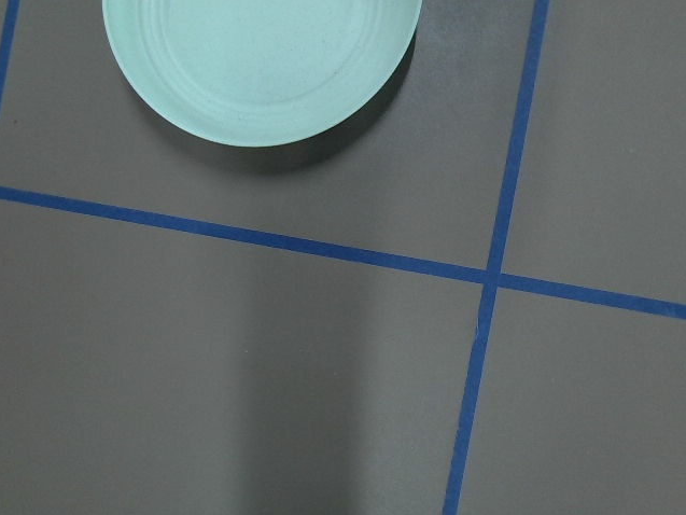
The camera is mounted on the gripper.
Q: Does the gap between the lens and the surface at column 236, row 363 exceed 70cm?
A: No
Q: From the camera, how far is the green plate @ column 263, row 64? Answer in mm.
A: 372mm
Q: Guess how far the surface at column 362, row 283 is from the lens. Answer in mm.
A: 373mm
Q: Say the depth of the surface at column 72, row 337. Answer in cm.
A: 39.4cm
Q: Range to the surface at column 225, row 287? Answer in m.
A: 0.383m
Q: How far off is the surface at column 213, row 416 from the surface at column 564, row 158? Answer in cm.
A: 32.5cm
